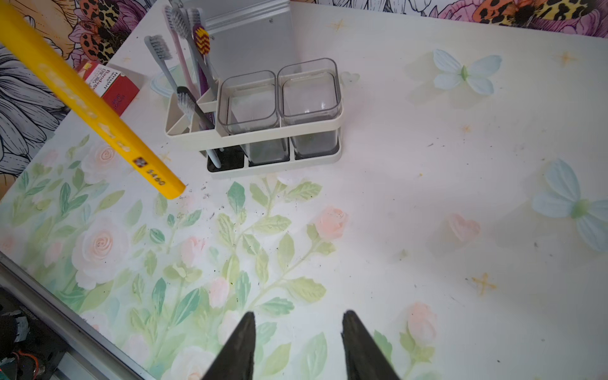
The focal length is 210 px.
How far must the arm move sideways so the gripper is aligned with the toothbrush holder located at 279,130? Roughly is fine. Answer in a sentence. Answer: Seen from the wrist camera, the toothbrush holder located at 279,130 is offset from the fingertips by 26 millimeters to the left.
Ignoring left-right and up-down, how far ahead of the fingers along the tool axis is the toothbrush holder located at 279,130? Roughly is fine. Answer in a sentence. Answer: The fingertips would draw level with the toothbrush holder located at 279,130 after a forward move of 210 millimeters.
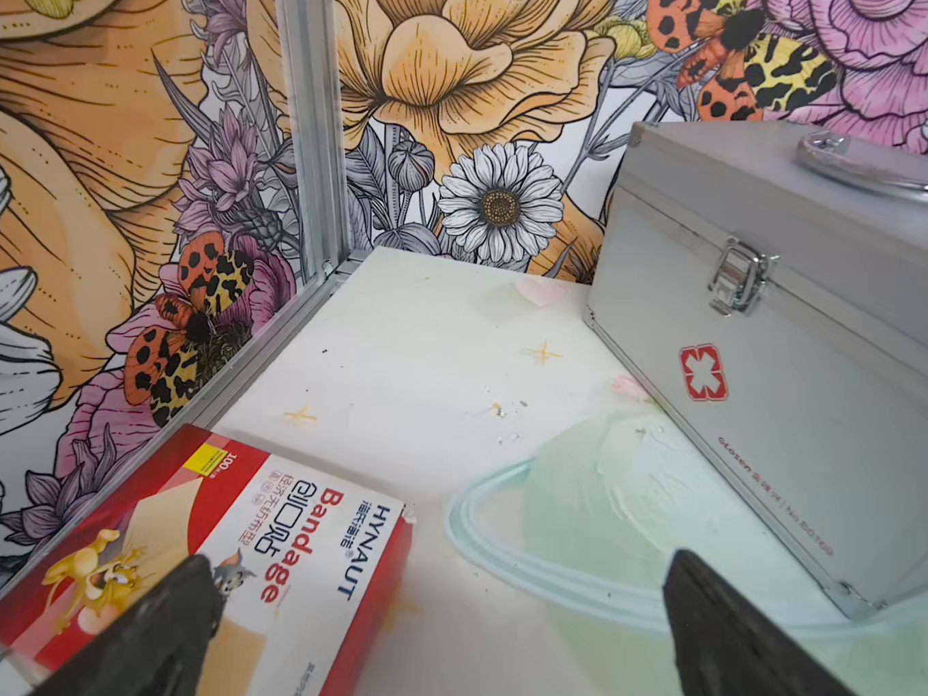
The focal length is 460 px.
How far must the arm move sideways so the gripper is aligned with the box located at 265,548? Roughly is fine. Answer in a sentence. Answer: Seen from the wrist camera, the box located at 265,548 is offset from the fingertips by 76 millimeters to the left.
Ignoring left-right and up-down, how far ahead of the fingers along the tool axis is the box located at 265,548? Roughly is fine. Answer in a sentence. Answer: The fingertips would draw level with the box located at 265,548 after a forward move of 70 millimeters.
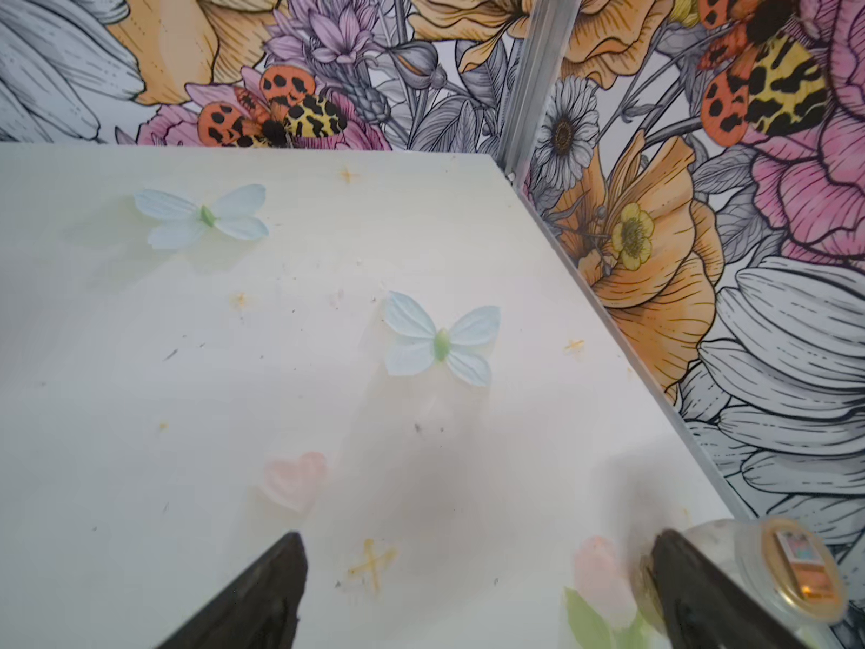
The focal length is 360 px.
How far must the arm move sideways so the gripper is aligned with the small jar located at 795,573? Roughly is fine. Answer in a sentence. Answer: Seen from the wrist camera, the small jar located at 795,573 is offset from the fingertips by 136 millimeters to the right.
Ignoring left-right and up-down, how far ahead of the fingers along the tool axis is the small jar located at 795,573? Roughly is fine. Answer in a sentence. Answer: The fingertips would draw level with the small jar located at 795,573 after a forward move of 37 millimeters.
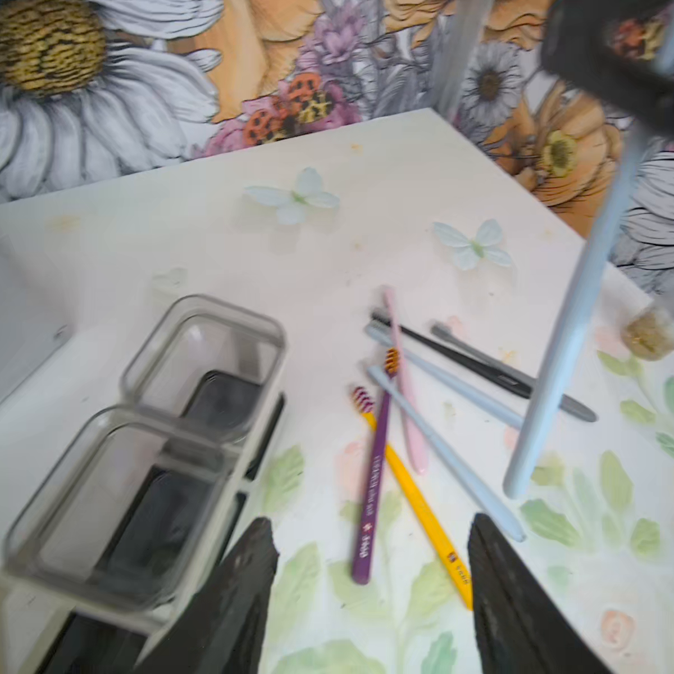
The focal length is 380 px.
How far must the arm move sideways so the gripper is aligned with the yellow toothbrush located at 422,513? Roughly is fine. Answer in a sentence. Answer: Seen from the wrist camera, the yellow toothbrush located at 422,513 is offset from the fingertips by 39 millimeters to the right.
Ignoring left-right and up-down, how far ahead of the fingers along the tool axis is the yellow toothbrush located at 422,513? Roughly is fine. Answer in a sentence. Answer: The fingertips would draw level with the yellow toothbrush located at 422,513 after a forward move of 145 millimeters.
